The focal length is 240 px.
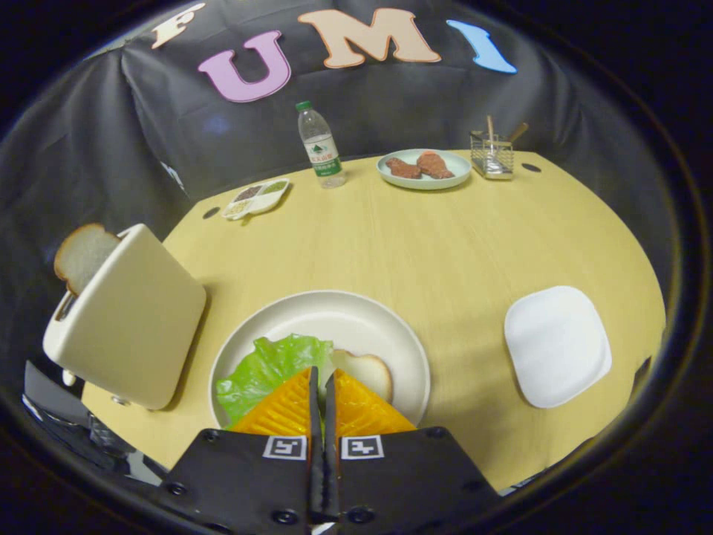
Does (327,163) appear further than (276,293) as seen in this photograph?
Yes

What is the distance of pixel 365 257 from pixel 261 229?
0.751 feet

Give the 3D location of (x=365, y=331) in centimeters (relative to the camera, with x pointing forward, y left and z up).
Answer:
(22.6, -1.0, -7.0)

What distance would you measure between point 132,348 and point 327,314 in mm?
215

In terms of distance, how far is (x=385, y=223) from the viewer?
38.0 centimetres

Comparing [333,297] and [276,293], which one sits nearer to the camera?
[333,297]

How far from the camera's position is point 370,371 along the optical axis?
0.583ft

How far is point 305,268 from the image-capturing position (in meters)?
0.329

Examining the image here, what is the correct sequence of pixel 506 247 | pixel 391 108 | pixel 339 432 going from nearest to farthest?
pixel 339 432 < pixel 506 247 < pixel 391 108

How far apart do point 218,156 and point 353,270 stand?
0.736 metres

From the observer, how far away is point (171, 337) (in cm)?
21.1

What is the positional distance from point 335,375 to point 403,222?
302mm

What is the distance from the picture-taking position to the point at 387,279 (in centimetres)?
29.1

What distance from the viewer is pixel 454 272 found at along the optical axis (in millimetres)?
283

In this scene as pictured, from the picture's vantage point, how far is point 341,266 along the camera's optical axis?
1.052 feet

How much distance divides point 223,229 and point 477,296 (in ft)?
1.636

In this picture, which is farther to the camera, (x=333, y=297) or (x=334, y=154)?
(x=334, y=154)

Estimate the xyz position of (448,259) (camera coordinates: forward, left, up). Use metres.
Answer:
(0.300, -0.120, 0.012)

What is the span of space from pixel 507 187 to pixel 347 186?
14.12 inches

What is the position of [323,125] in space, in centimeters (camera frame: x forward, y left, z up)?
(41.5, 5.7, 33.5)

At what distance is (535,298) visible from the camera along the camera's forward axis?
225mm

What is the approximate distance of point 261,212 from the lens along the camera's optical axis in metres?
0.479

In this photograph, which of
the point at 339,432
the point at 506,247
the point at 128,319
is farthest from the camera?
the point at 506,247
